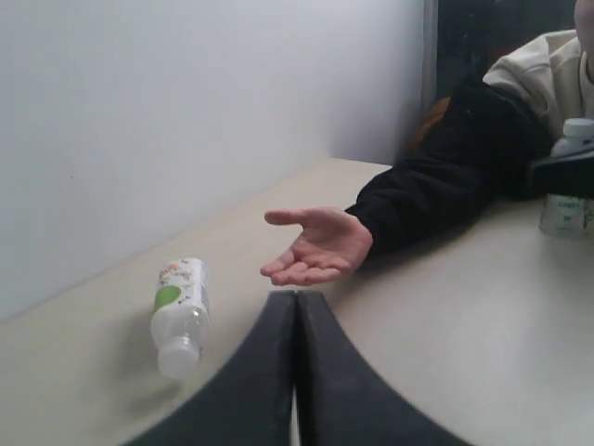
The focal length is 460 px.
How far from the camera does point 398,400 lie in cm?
7.1

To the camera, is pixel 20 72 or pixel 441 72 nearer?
pixel 20 72

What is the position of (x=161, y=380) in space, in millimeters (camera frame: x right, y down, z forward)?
(-146, 193, 500)

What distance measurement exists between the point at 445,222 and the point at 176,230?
466 millimetres

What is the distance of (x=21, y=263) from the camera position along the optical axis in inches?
25.31

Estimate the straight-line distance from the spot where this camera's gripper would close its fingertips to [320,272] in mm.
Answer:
423

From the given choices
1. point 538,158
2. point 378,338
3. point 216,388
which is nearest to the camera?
point 216,388

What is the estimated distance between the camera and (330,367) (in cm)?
8.0

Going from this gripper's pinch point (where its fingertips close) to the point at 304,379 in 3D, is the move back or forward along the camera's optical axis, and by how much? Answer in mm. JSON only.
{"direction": "back", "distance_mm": 30}

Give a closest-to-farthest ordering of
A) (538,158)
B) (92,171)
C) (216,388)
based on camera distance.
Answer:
(216,388), (92,171), (538,158)

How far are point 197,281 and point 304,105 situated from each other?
57.5 centimetres

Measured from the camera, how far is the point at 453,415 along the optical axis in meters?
0.416

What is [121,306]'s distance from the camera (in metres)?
0.649

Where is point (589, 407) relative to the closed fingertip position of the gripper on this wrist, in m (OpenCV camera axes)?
(0.260, 0.150, 0.289)

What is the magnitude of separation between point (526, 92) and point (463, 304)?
41.7 cm

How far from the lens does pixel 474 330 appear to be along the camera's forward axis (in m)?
0.517

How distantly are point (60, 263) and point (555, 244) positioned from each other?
2.379 feet

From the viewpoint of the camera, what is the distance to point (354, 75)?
1.145m

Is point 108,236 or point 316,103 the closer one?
point 108,236

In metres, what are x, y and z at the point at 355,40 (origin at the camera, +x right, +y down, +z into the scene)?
(0.145, -0.393, 1.113)

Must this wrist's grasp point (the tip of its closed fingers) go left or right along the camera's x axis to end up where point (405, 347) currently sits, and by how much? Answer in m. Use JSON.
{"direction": "right", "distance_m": 0.118}

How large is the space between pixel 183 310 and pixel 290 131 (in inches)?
23.06

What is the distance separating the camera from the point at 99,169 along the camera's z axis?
0.698m

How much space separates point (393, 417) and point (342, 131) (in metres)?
1.128

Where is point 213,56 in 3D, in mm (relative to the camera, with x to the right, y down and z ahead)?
(-143, -257, 808)

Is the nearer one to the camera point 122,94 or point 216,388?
point 216,388

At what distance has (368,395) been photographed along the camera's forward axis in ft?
0.236
